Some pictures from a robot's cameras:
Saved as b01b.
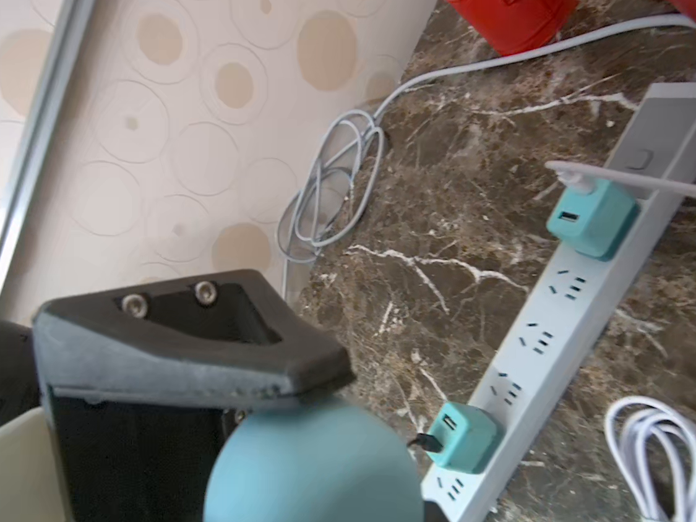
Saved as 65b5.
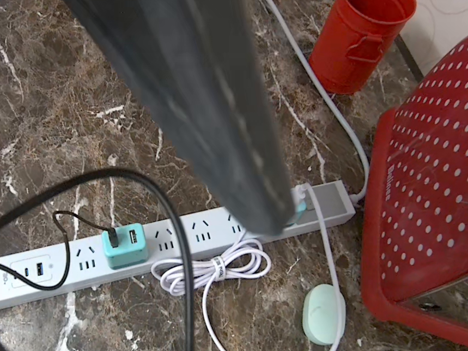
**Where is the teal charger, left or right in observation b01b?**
Right

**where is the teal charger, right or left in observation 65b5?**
Left

